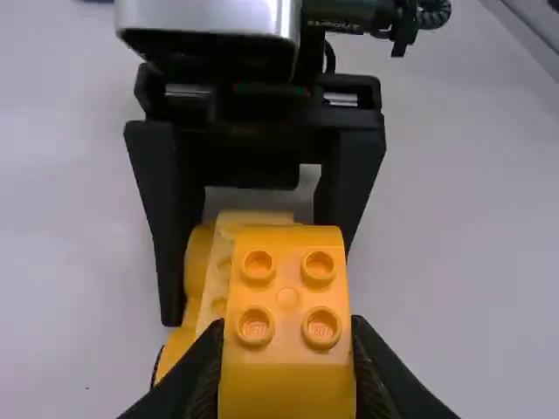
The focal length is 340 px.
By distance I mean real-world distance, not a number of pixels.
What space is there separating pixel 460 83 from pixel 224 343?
326mm

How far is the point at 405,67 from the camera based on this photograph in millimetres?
323

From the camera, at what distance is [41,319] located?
0.15 metres

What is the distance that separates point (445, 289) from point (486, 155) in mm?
126

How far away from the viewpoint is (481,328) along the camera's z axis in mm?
162

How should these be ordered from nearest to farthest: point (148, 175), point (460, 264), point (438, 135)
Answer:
point (148, 175) → point (460, 264) → point (438, 135)

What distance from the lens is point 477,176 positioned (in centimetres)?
23.1

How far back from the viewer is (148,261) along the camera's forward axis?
0.17 metres

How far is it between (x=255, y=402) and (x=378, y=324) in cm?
9.5

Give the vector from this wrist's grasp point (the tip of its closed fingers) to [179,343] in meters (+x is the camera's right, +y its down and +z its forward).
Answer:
(-0.037, 0.010, 0.020)

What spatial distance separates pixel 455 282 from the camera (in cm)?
17.7

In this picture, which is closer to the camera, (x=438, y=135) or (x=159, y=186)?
(x=159, y=186)

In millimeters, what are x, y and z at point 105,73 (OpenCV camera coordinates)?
(-151, -116, 280)

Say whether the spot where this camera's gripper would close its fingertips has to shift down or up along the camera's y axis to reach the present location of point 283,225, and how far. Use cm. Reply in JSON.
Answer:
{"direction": "up", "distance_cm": 3.0}

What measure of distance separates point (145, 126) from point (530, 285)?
202 millimetres

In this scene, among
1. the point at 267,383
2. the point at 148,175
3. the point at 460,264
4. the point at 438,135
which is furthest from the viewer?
the point at 438,135

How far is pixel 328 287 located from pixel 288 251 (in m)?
0.01

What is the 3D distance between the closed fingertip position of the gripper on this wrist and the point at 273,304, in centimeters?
1.3

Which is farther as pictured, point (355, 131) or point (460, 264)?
point (460, 264)

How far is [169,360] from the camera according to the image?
0.11 meters

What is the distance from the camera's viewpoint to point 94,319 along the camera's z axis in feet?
0.50

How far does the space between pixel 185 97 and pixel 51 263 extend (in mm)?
111

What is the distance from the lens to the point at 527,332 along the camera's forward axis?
0.16 m

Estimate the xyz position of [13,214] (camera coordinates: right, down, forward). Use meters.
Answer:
(-0.150, 0.001, 0.185)

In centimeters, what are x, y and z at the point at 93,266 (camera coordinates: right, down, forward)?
(-9.6, 2.7, 16.8)

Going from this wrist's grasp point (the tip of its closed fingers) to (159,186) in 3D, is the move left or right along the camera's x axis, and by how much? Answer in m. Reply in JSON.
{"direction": "left", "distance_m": 0.048}
